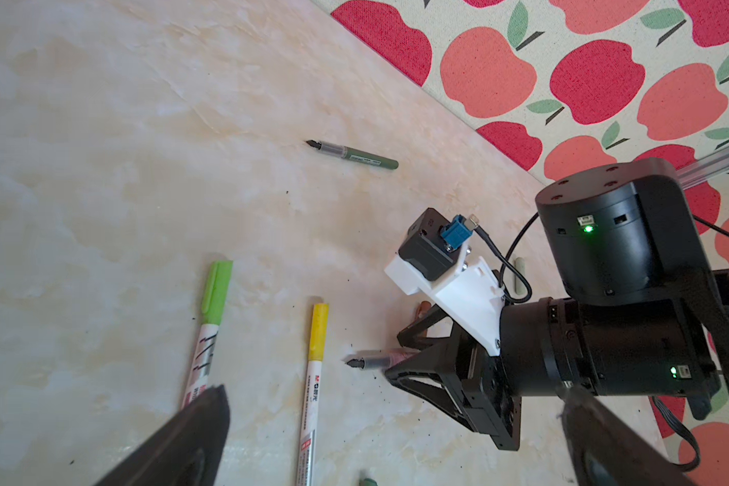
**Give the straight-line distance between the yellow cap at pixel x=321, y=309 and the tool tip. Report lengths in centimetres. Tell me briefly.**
Close to 18.6 cm.

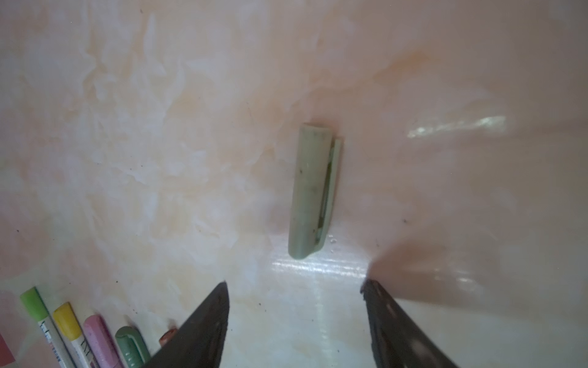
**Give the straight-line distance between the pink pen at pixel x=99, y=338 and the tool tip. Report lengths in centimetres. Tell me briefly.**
Close to 25.8 cm.

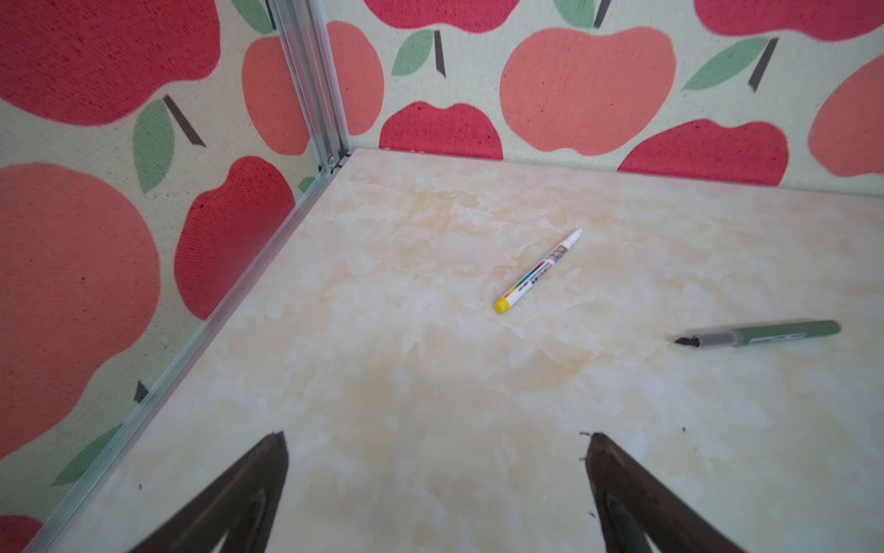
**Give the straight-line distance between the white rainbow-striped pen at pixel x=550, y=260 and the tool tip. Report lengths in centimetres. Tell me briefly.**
Close to 21.9 cm.

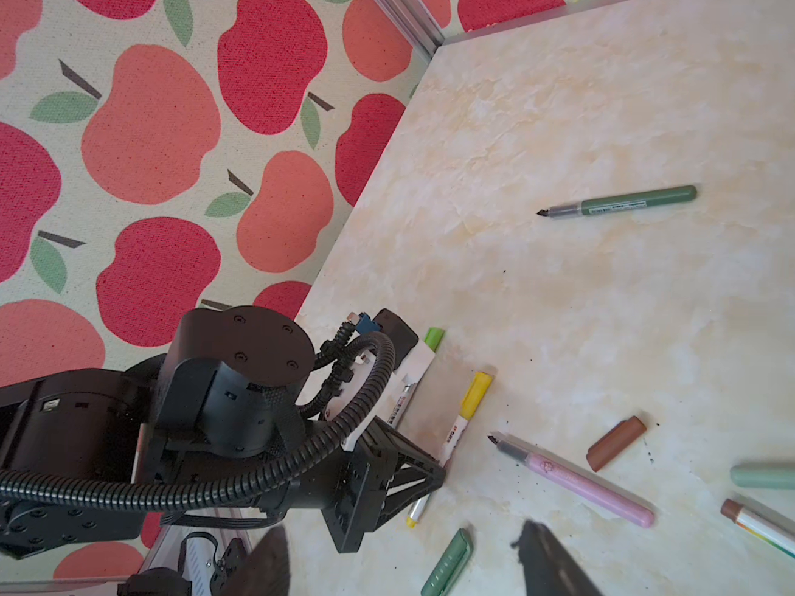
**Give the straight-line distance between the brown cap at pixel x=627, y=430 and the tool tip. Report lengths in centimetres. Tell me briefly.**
Close to 22.2 cm.

